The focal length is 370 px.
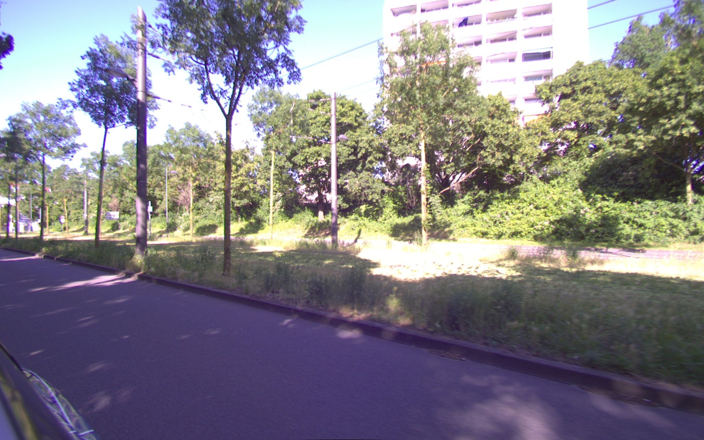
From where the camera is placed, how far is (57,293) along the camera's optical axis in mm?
8048

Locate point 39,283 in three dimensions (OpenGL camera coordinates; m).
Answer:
(-8.10, -1.66, -9.64)

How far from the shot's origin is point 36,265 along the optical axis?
46.8 feet

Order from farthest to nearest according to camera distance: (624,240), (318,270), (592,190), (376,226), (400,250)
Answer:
(376,226) > (592,190) > (624,240) > (400,250) > (318,270)

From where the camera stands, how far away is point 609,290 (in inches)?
264

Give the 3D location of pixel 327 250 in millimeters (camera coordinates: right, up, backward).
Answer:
(-942, -1515, -17728)

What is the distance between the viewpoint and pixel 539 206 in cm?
2418

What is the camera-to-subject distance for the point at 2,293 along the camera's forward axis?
8186 mm

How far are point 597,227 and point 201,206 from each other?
4412cm

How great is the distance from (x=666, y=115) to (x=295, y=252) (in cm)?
1958

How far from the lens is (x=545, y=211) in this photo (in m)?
23.7

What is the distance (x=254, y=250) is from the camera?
19424mm

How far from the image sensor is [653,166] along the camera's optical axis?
19.8 metres

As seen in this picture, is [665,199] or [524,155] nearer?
[665,199]

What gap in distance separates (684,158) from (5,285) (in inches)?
1252

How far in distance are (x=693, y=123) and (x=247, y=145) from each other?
127 feet

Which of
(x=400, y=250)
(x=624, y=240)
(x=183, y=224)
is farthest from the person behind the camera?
(x=183, y=224)

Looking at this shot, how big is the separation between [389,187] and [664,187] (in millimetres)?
19906

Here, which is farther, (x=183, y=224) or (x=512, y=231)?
(x=183, y=224)

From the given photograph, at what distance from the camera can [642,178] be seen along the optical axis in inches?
792

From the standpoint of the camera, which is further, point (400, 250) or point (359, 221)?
point (359, 221)

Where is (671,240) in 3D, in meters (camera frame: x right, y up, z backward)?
(15.91, -1.02, -17.92)

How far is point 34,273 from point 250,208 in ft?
113
